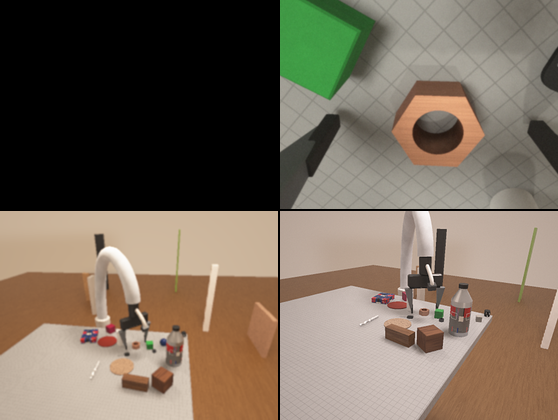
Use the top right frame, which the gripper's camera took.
- closer one (pixel (x=538, y=204), the cube at (x=312, y=38)): the cube at (x=312, y=38)
- pixel (x=361, y=5) vs pixel (x=546, y=120) nearer camera: pixel (x=361, y=5)
- camera depth of the nut at (x=441, y=143): 13.4 centimeters
- more distant: pixel (x=529, y=170) or pixel (x=444, y=26): pixel (x=529, y=170)
- pixel (x=527, y=95) z distance from camera: 13.3 centimeters
